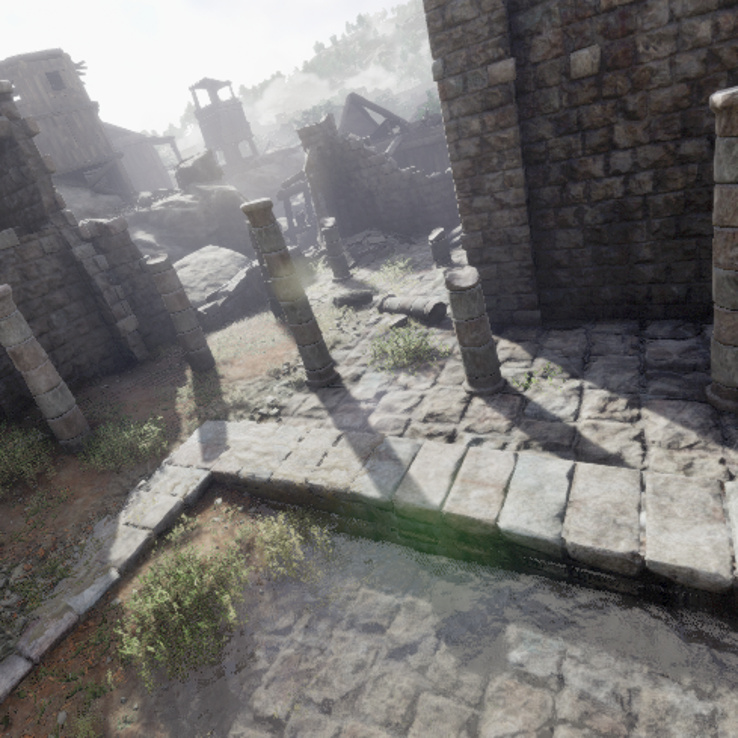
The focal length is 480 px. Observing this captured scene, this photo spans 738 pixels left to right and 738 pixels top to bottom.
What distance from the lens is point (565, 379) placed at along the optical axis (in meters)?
8.41

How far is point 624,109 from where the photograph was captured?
7963 millimetres

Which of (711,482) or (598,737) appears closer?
(598,737)

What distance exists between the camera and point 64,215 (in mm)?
11081

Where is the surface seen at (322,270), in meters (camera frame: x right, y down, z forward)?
(-1.91, -3.99, 19.03)

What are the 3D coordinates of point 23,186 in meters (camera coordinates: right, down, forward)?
(-8.36, -4.42, 10.78)

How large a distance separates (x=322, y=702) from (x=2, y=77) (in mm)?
32021

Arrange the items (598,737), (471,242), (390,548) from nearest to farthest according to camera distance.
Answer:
(598,737) < (390,548) < (471,242)

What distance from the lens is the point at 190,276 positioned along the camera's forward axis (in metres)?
18.6

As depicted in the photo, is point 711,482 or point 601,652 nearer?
point 601,652

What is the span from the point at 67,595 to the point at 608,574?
6.68 meters

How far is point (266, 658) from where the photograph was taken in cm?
556

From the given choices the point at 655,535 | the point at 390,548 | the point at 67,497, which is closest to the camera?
the point at 655,535

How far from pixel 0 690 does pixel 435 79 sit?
10.7 m

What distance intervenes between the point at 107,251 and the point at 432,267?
9.68 meters

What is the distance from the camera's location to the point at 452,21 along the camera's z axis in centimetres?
787

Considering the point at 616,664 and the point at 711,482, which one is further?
the point at 711,482

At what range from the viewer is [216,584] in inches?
248

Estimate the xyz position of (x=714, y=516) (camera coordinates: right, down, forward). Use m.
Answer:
(3.37, 1.42, 5.14)

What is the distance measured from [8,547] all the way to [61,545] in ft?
3.01

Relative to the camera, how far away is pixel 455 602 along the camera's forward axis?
5.61 metres

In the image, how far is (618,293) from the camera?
963 cm

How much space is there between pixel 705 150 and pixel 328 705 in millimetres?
9347
